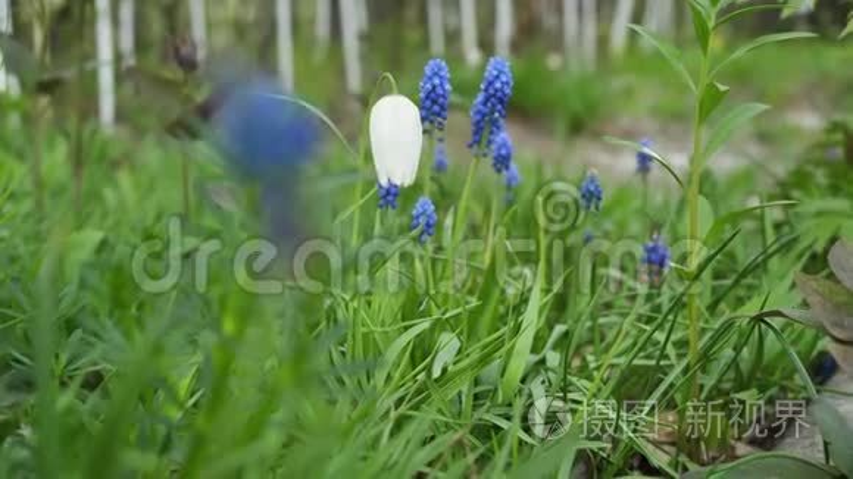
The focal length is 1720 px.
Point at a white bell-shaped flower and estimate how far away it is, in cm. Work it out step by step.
Position in the image: (396, 140)
Edges: (394, 94), (397, 185)
Apparent size = sqrt((397 - 394)**2 + (185 - 94)**2) = 91 px
Actual size ~ 3.9 cm
Depth = focal length * actual size / apparent size = 1720 * 3.9 / 91 = 73.7 cm
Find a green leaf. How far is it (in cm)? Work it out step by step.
Position in the image: (522, 341)
Edges: (505, 400), (543, 268)
Apparent size = sqrt((543 - 505)**2 + (400 - 268)**2) = 137 px
Actual size ~ 5.8 cm
Depth = focal length * actual size / apparent size = 1720 * 5.8 / 137 = 72.8 cm
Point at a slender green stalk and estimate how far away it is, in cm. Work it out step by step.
Position in the image: (693, 229)
Edges: (693, 454), (711, 31)
Apparent size = sqrt((711 - 693)**2 + (454 - 31)**2) = 423 px
Actual size ~ 18.4 cm
Depth = focal length * actual size / apparent size = 1720 * 18.4 / 423 = 74.8 cm
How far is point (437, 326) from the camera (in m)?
0.747
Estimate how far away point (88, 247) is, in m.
0.906
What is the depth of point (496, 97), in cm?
82.5
